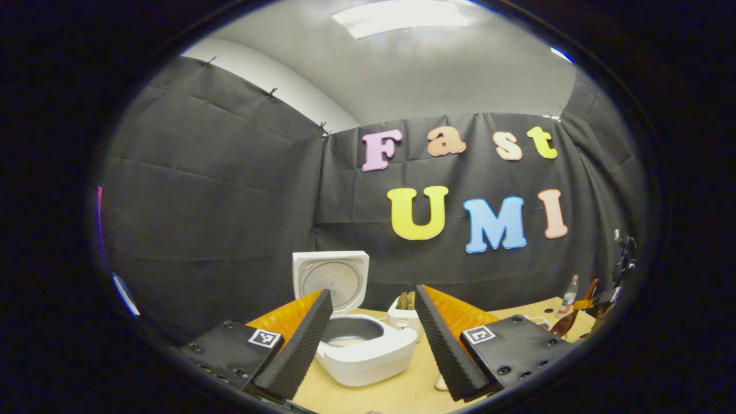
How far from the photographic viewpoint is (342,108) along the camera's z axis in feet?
9.43

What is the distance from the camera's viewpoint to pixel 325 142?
1.49 m

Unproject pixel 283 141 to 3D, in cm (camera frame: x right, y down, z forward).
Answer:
(-58.5, -52.5, 107.1)

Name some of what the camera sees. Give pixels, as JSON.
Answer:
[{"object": "rice cooker", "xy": [362, 351]}]

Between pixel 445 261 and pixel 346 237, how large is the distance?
607mm

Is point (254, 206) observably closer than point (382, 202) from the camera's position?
Yes

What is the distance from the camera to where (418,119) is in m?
1.19

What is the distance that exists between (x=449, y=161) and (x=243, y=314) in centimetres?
155.1

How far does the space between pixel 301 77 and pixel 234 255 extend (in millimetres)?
2727

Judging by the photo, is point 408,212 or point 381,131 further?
point 381,131

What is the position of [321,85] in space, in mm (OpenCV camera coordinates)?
(-748, -2210, 2195)

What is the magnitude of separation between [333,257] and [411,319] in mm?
335

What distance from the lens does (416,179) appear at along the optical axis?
3.489 ft

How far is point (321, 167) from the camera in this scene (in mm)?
1420

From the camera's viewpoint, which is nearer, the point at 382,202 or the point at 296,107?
the point at 382,202

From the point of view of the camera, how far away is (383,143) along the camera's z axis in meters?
1.24

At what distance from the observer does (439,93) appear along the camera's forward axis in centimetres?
213.4

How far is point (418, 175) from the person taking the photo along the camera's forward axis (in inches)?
41.80
